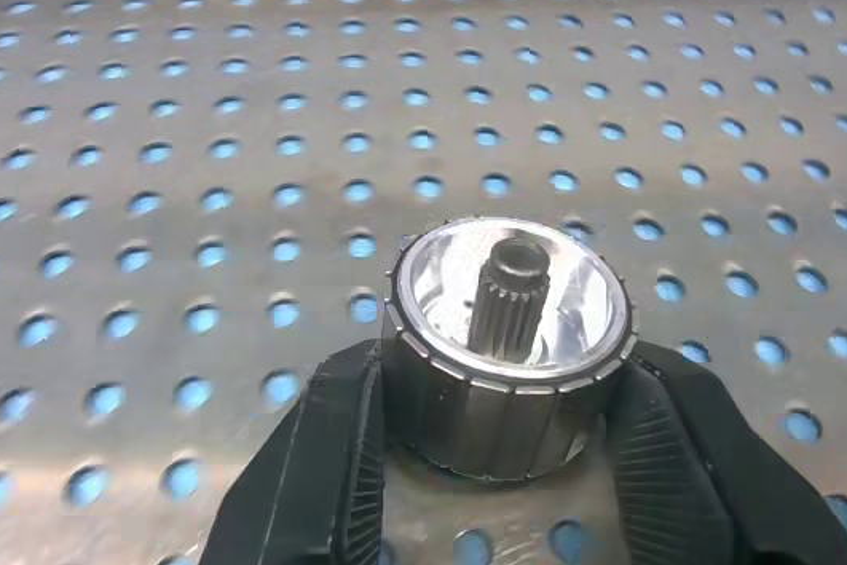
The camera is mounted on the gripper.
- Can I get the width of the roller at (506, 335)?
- approx. 3.4 centimeters
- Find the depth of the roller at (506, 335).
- approx. 8.5 centimeters
